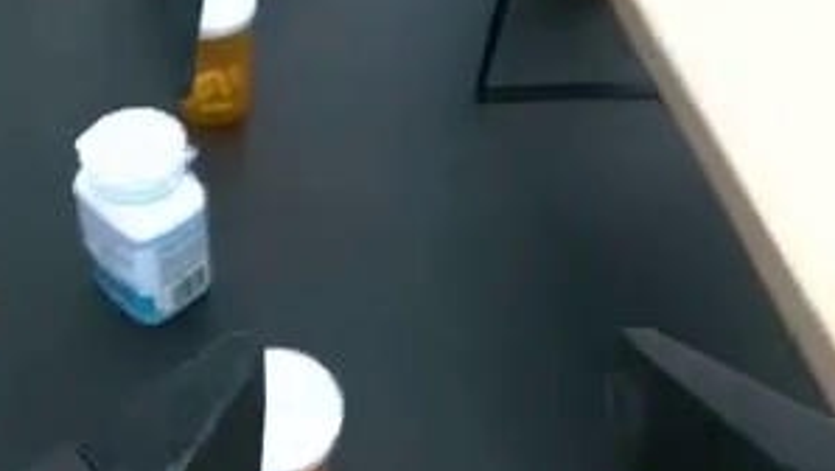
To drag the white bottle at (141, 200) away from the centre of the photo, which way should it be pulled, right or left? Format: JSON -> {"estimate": "left"}
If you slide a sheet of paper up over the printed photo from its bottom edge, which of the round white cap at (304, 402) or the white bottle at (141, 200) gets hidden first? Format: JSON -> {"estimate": "the round white cap"}
